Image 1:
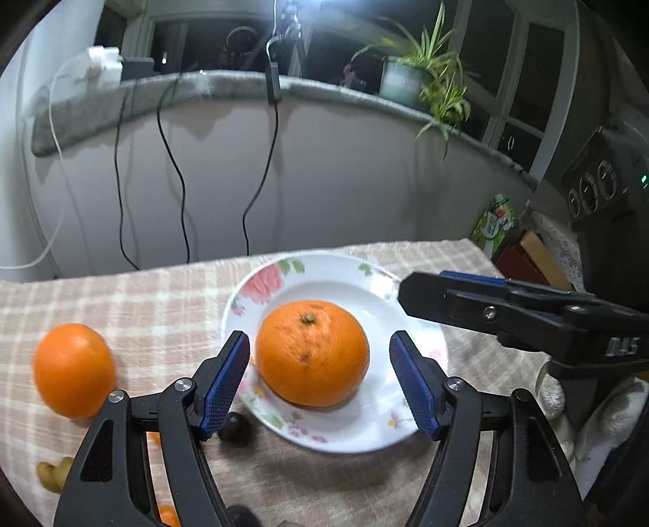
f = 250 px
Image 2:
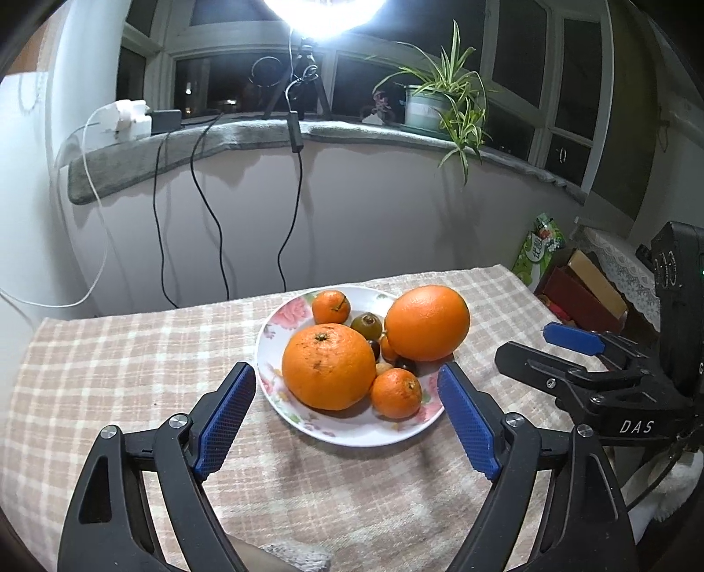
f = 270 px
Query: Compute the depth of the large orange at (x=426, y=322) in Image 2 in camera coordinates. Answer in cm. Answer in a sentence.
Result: The large orange at (x=426, y=322) in Image 2 has a depth from the camera of 20.5 cm.
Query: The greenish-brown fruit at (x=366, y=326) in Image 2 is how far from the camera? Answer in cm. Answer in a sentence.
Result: The greenish-brown fruit at (x=366, y=326) in Image 2 lies at roughly 25.7 cm from the camera.
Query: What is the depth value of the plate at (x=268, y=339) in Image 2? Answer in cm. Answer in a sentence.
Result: Seen from the camera, the plate at (x=268, y=339) in Image 2 lies at a depth of 23.2 cm.
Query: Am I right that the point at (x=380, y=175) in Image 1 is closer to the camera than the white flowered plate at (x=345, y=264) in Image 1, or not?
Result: no
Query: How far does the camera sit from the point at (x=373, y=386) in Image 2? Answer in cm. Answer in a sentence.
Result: The image puts the point at (x=373, y=386) in Image 2 at a depth of 19.6 cm.
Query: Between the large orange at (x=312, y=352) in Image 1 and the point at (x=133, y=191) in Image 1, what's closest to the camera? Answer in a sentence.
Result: For the large orange at (x=312, y=352) in Image 1 versus the point at (x=133, y=191) in Image 1, closer to the camera is the large orange at (x=312, y=352) in Image 1.
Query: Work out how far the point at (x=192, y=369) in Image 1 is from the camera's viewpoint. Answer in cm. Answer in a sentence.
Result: The z-distance from the camera to the point at (x=192, y=369) in Image 1 is 16.0 cm.
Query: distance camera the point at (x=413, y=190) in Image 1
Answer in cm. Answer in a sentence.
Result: The point at (x=413, y=190) in Image 1 has a depth from the camera of 54.0 cm.
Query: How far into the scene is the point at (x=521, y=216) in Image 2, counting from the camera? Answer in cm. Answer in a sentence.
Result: Relative to the camera, the point at (x=521, y=216) in Image 2 sits at a depth of 67.1 cm.
